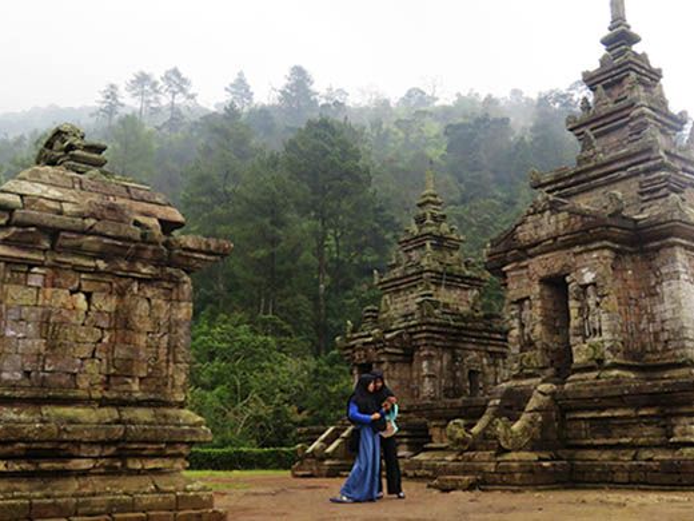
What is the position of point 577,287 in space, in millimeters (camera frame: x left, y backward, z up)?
(-4472, -14609, -532)

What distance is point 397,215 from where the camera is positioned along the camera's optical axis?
57.9m

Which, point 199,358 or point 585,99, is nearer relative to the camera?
point 585,99

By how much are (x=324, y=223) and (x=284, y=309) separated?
6.35m

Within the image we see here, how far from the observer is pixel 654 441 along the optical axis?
1218 centimetres

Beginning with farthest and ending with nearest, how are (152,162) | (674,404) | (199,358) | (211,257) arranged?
(152,162), (199,358), (674,404), (211,257)

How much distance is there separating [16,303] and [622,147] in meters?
13.7

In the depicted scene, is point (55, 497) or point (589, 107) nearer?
point (55, 497)

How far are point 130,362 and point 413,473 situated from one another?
375 inches

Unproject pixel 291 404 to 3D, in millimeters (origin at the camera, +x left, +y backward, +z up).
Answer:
(2214, -30930, -5776)

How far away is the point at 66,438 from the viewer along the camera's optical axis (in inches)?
282

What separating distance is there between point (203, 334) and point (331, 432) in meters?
15.8

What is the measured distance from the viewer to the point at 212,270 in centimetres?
4575

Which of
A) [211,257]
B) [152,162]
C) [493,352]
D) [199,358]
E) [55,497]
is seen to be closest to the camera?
[55,497]

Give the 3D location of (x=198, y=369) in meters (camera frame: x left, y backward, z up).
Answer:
(5.99, -31.26, -4.39)

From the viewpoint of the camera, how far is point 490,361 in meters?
24.9

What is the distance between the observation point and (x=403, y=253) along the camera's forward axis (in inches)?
1068

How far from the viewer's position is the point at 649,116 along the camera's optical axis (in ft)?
54.8

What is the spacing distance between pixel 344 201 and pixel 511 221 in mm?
11916

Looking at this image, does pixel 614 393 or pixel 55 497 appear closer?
pixel 55 497

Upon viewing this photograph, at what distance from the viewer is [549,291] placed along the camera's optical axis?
1551 cm

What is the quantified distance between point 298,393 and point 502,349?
9.58 m

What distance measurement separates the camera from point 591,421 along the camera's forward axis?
13210 mm
